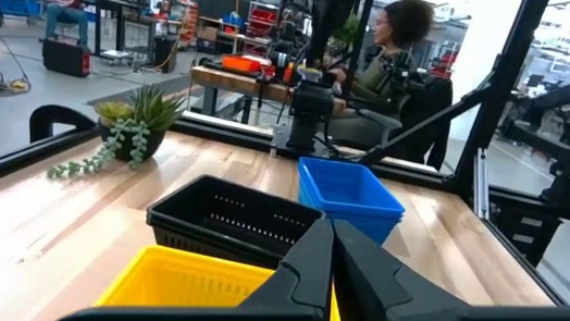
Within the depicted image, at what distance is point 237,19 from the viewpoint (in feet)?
14.189

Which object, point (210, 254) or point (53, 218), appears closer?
point (210, 254)

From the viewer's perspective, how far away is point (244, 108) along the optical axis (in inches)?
83.71

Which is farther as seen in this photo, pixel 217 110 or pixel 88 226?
pixel 217 110

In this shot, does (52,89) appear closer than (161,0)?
Yes

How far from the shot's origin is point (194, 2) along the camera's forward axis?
431.9 cm

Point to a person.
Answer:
(391,42)

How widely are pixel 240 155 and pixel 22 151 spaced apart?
34.7 cm

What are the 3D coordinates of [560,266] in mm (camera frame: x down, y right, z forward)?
(716, 1874, 2237)

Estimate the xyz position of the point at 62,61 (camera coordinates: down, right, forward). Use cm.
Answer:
(-109.8, -247.2, 409.1)

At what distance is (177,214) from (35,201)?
179 mm

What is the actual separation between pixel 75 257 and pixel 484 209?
0.668 m

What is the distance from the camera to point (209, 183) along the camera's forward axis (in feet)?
1.447

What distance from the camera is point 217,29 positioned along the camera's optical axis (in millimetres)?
4450

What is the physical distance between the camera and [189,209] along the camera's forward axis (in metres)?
0.421

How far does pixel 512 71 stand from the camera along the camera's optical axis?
671 millimetres

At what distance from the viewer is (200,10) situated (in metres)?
4.351

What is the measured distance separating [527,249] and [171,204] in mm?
790
